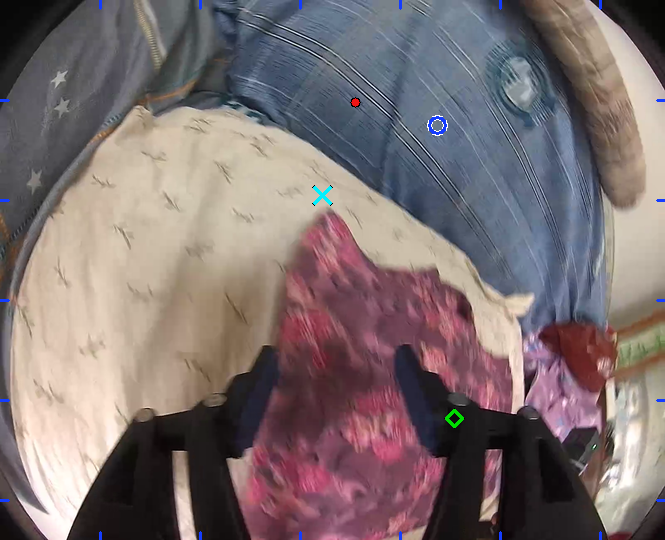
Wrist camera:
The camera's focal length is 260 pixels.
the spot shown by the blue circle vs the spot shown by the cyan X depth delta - 2.6 inches
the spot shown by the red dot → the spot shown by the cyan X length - 6.7 inches
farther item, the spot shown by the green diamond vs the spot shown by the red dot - The spot shown by the red dot
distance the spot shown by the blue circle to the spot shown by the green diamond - 15.4 inches
